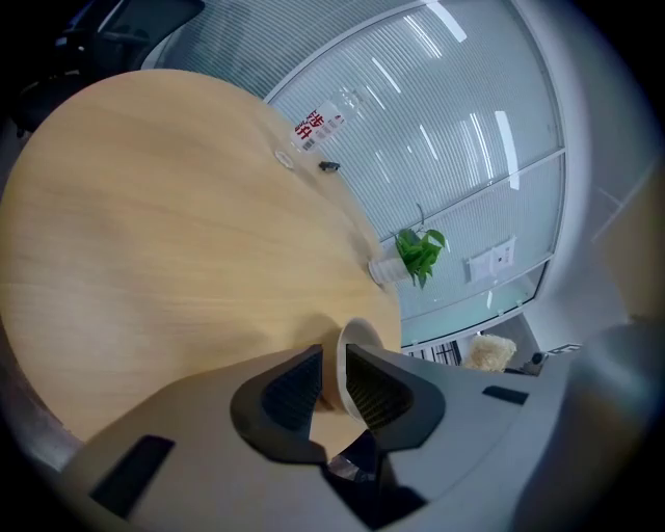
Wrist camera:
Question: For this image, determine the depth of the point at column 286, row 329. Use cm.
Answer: Close to 15.3 cm.

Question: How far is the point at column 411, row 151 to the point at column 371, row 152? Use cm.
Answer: Around 22.0 cm.

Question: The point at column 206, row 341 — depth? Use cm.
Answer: I'd estimate 9.0 cm.

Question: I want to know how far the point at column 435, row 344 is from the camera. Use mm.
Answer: Maybe 1588 mm.

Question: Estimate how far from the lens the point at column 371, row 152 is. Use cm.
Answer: 71.9 cm or so.

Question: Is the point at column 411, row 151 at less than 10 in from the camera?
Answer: Nope

